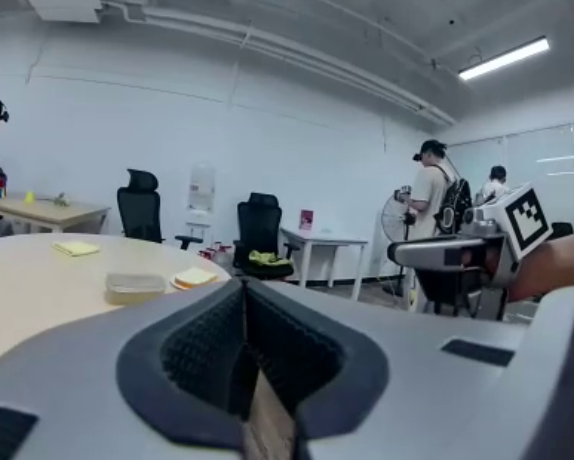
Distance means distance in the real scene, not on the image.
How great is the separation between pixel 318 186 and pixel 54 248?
8.780 feet

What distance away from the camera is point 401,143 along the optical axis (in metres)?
3.459

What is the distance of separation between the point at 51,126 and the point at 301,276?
3198 mm

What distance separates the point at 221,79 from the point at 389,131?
270.3 centimetres

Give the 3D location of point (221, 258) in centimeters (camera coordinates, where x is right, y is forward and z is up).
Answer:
(-64.8, 224.6, -30.9)

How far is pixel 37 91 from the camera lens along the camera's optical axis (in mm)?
1231

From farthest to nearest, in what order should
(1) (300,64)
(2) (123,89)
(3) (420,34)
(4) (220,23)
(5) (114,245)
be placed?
(3) (420,34) → (1) (300,64) → (2) (123,89) → (4) (220,23) → (5) (114,245)

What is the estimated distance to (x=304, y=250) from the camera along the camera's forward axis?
7.634 ft

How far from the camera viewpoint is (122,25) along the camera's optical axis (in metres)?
1.481

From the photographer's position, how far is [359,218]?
3230 millimetres

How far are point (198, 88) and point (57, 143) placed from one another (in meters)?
1.759

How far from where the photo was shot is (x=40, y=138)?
1.400 meters

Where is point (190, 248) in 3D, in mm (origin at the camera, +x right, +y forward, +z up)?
(-915, 2065, -208)

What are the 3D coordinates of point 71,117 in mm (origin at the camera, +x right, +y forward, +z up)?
(-2311, 1518, 1102)

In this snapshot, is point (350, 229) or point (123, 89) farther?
point (350, 229)

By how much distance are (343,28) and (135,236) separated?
3.211 m

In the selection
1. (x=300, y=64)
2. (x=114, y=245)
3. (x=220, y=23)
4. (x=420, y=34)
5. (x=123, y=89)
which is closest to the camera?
(x=114, y=245)

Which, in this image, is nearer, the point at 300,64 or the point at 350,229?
the point at 300,64

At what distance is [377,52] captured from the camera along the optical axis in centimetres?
275.1

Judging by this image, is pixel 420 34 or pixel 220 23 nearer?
pixel 220 23

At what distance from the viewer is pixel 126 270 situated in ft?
2.250

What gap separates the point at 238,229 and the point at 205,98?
155.3 centimetres

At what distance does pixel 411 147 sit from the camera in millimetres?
3582
